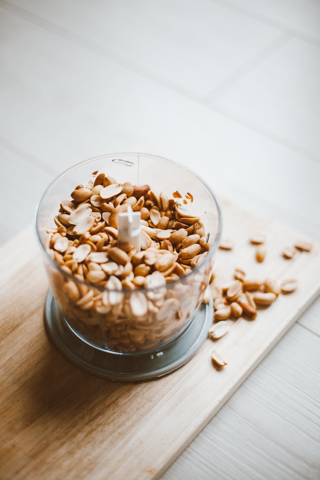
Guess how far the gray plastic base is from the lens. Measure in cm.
48.7cm.
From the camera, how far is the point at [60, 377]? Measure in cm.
48.1cm.
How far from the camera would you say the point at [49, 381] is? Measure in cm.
47.8cm.
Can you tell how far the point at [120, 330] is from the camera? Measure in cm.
45.3cm.
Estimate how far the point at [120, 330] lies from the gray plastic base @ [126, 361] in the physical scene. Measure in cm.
4.2cm.
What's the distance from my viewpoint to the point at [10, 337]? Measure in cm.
50.0cm.
